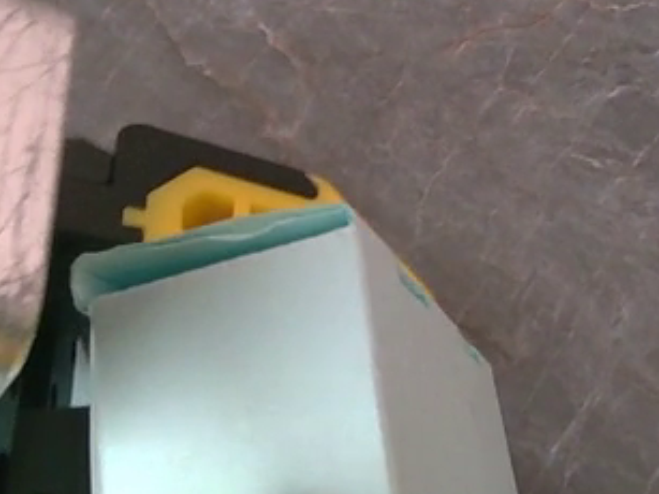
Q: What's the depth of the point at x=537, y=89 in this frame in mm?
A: 213 mm
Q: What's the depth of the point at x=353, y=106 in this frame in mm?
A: 236 mm
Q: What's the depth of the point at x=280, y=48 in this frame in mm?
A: 254 mm
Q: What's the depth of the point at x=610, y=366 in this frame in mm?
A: 183 mm
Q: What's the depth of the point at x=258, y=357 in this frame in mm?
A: 116 mm
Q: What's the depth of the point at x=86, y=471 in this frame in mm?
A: 127 mm
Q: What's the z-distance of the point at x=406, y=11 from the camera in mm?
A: 239 mm
